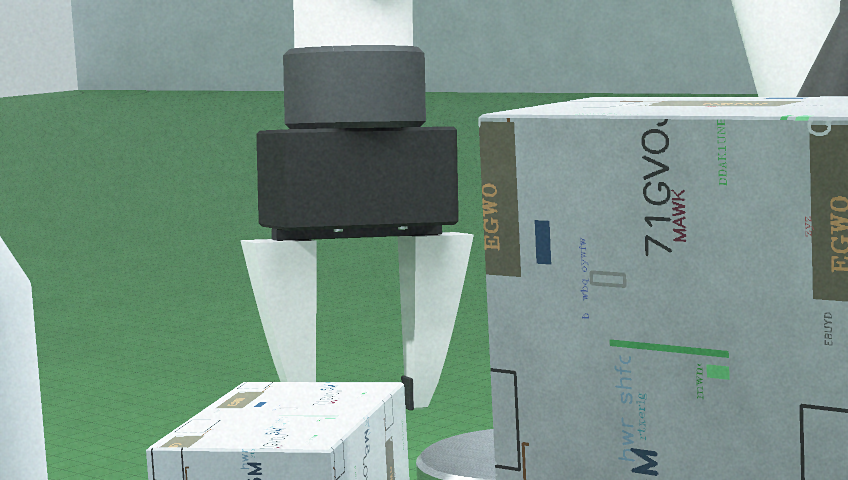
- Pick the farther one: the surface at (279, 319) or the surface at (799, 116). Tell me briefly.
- The surface at (279, 319), I'd say.
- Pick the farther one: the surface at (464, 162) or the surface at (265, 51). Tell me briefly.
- The surface at (265, 51), I'd say.
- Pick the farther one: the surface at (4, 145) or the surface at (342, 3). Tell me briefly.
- The surface at (4, 145), I'd say.
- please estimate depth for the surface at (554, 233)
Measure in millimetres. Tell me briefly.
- Close to 464 millimetres.
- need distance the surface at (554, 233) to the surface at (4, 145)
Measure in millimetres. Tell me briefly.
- It comes to 3441 millimetres.
